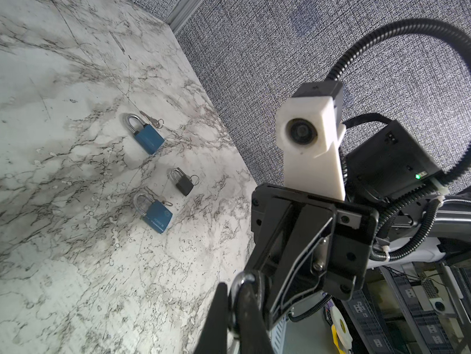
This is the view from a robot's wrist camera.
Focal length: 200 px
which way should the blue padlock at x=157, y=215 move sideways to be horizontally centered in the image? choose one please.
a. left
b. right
b
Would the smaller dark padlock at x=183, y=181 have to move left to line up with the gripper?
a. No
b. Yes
a
